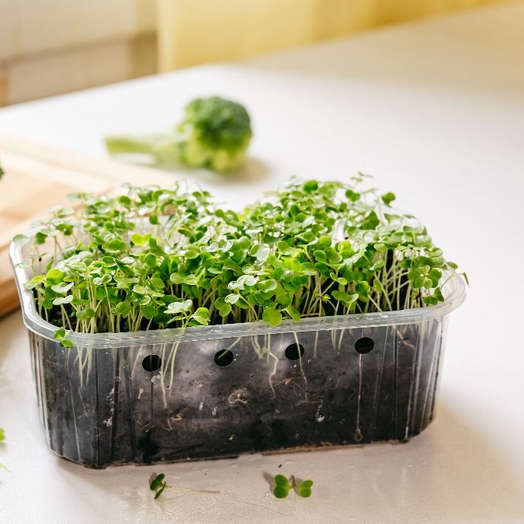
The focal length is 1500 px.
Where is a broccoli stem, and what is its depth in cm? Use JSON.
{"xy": [147, 145], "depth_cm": 91.2}
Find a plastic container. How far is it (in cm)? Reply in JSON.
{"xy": [237, 383], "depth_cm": 58.6}
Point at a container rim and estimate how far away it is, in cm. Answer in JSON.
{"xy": [227, 331], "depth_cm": 57.5}
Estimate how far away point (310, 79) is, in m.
1.054
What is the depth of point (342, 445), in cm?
61.3
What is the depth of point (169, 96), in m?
1.024
